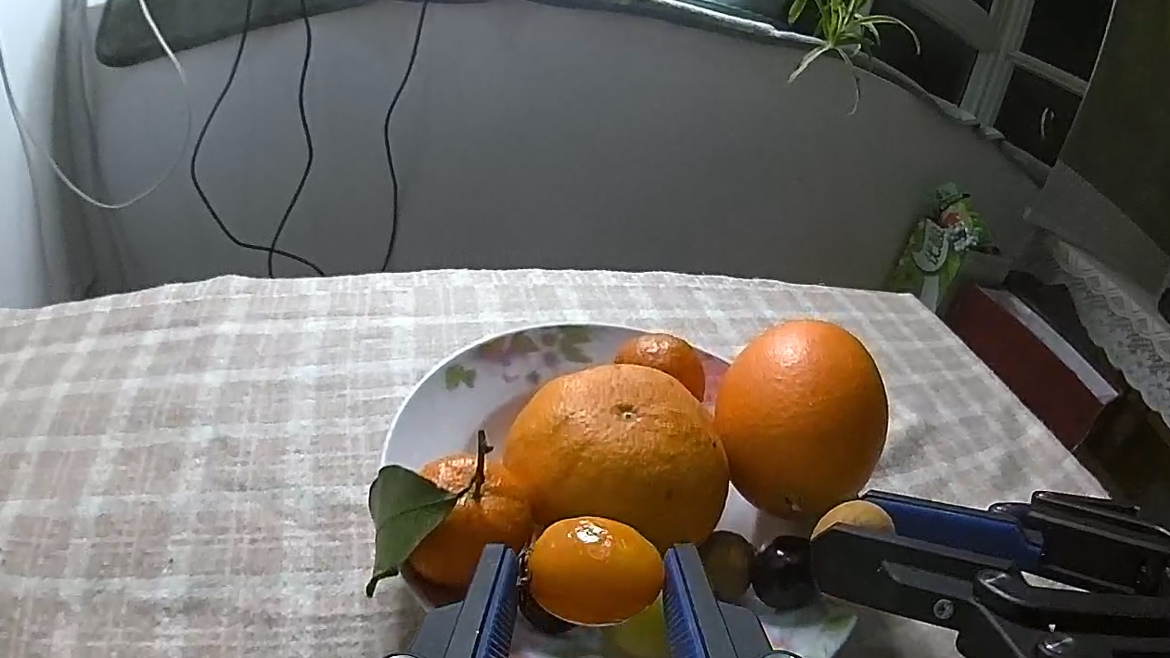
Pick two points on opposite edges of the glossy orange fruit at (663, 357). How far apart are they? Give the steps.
Physical span: about 3.4 cm
Edge pixels: (628, 341), (705, 376)
Span in the image = sqrt((705 - 628)^2 + (376 - 341)^2) = 85 px
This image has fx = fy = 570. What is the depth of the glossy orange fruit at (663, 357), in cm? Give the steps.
Distance from the camera = focal length * physical span / span in the image = 570 * 3.4 / 85 = 22.8 cm
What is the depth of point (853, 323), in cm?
40.3
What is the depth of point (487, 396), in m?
0.227
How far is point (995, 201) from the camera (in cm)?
83.9
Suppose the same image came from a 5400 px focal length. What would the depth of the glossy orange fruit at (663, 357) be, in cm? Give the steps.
Distance from the camera = focal length * physical span / span in the image = 5400 * 3.4 / 85 = 216.0 cm
